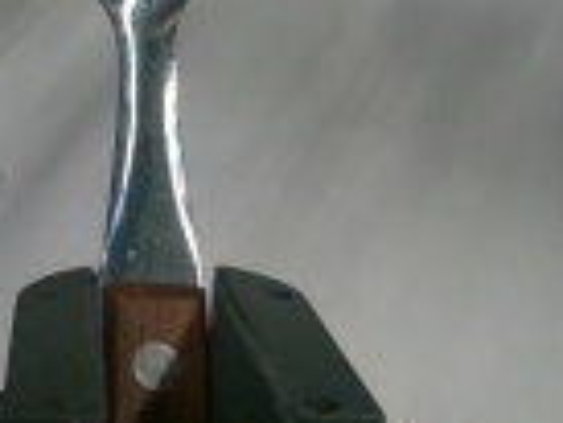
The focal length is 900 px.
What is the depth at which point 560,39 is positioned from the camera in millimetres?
298

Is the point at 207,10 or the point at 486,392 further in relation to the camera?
the point at 207,10

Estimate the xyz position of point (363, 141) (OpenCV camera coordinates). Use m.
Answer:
(0.020, -0.018, 0.251)

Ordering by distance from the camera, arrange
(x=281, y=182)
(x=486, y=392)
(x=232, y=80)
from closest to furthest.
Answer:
(x=486, y=392), (x=281, y=182), (x=232, y=80)

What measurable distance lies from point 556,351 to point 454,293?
0.026 metres

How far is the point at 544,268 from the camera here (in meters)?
0.237

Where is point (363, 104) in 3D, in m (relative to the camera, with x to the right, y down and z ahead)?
(0.021, -0.029, 0.261)

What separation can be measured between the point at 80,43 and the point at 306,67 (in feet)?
0.212

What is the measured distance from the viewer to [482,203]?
24.7 centimetres

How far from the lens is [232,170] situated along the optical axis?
0.769ft

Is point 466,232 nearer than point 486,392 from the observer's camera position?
No

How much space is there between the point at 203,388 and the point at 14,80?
16.9 cm

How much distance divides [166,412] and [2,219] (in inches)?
5.18

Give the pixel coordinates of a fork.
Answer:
[137,59]

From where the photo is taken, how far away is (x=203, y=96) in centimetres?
25.0

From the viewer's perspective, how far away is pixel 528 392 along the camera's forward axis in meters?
0.212

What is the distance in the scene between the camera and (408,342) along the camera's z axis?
213 mm

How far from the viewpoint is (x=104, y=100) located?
0.240 m
